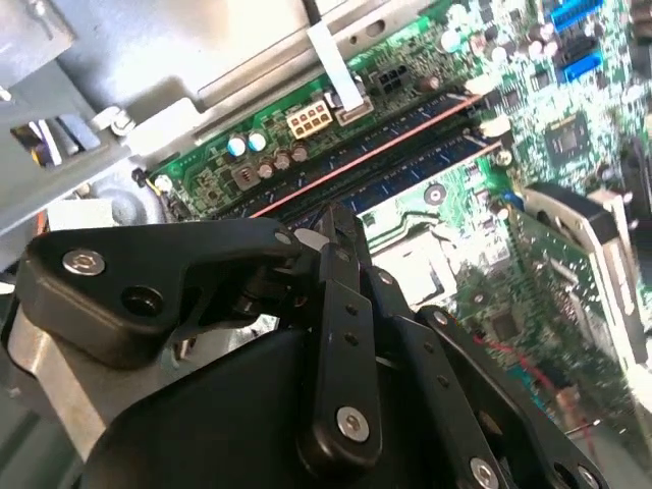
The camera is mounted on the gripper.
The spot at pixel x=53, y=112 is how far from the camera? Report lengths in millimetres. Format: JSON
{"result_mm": 164}
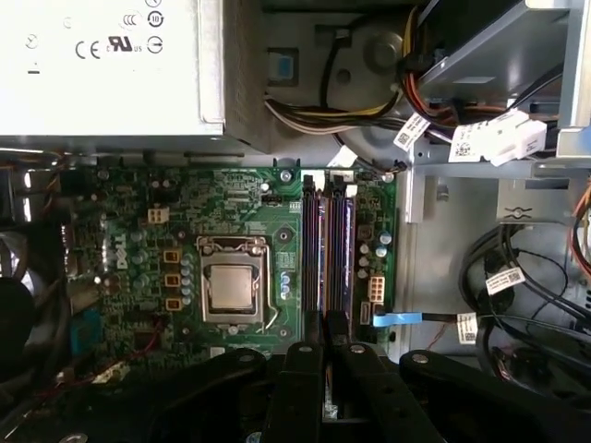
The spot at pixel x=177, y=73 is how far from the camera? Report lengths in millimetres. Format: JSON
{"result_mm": 114}
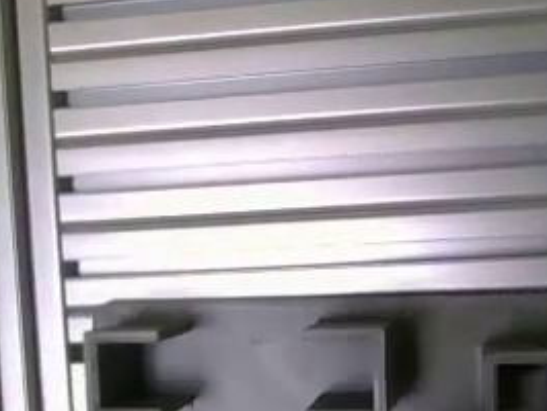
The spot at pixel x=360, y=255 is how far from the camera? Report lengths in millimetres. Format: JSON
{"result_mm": 362}
